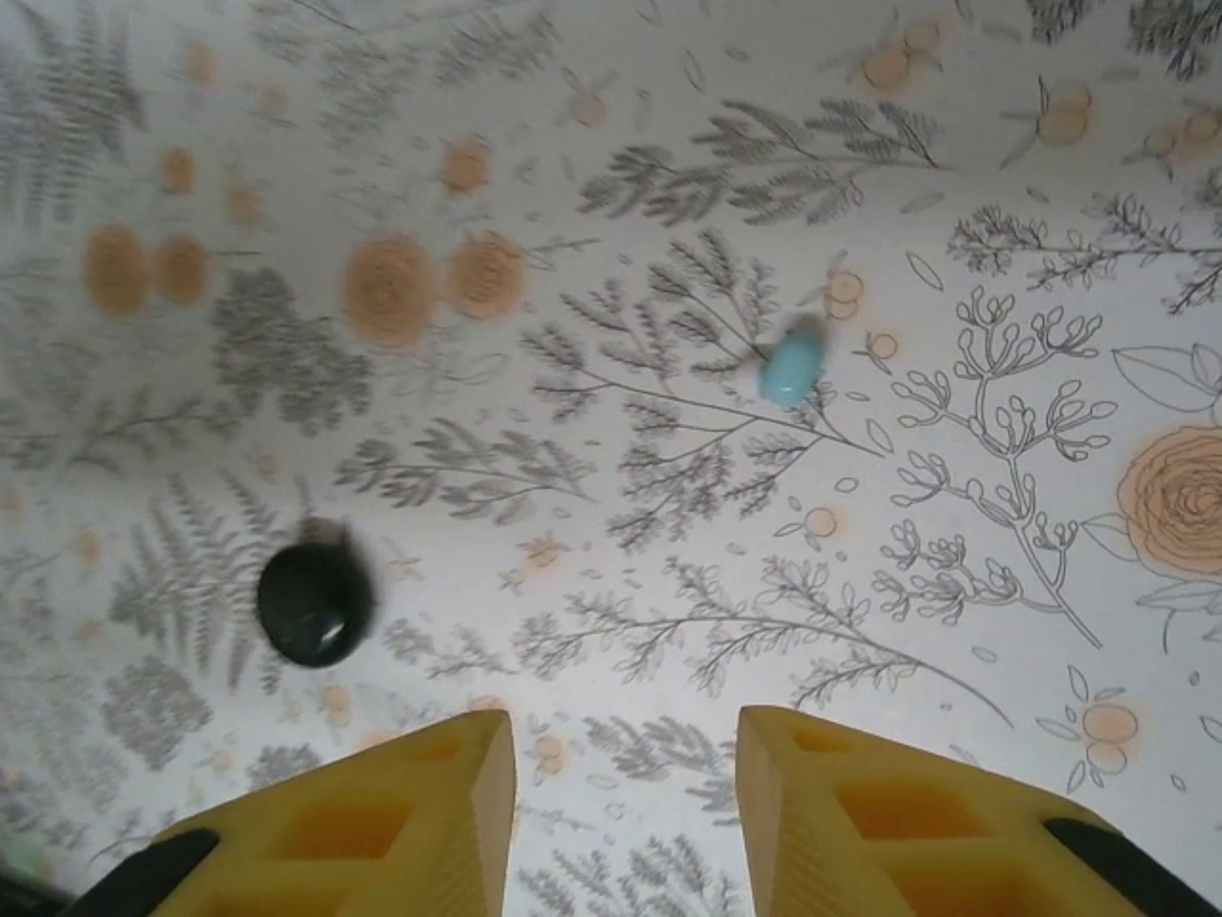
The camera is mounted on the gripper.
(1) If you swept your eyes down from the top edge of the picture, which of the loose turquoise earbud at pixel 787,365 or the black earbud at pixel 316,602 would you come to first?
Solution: The loose turquoise earbud
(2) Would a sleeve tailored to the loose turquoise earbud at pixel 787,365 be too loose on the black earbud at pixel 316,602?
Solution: No
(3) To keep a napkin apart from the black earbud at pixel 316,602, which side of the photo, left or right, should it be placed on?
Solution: Right
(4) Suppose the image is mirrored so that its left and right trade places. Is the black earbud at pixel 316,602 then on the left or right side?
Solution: Right
